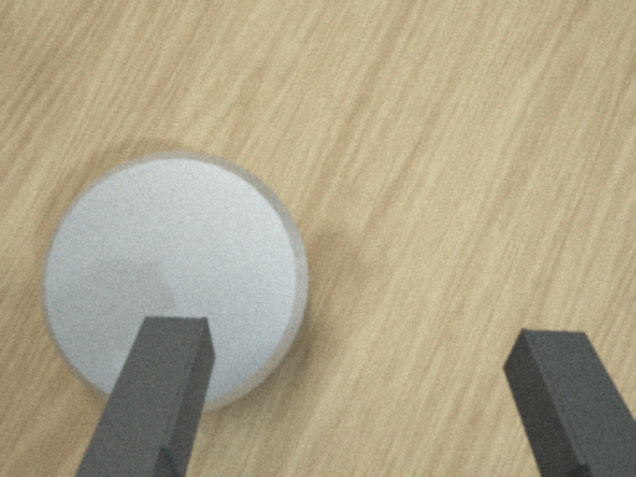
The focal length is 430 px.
| TCP advance needed to reach the can (centimetres) | 3.3 |
| the surface at x=386, y=391 left-right relation to gripper | right |
| the can left/right of gripper | left |
| distance from fingertips to the surface at x=472, y=288 (centimetres) | 8.7 |
| the surface at x=302, y=152 L/R of the gripper | left |
